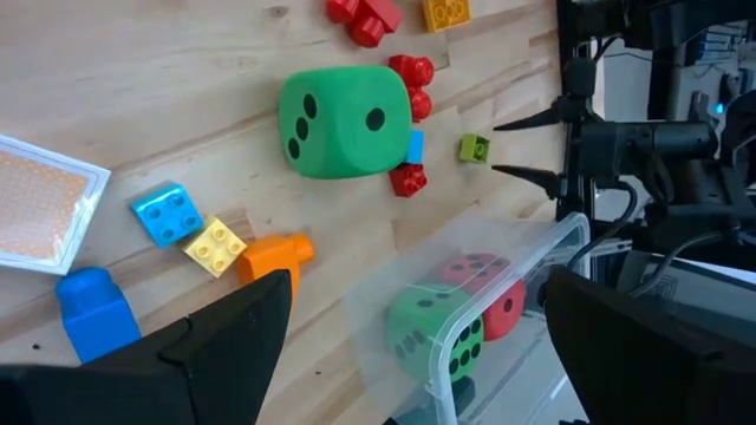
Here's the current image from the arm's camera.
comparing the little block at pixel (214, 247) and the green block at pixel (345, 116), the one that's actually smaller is the little block.
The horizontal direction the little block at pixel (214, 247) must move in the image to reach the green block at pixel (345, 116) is right.
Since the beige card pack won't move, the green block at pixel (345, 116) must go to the left in the image to meet it.
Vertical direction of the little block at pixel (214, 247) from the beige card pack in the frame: down
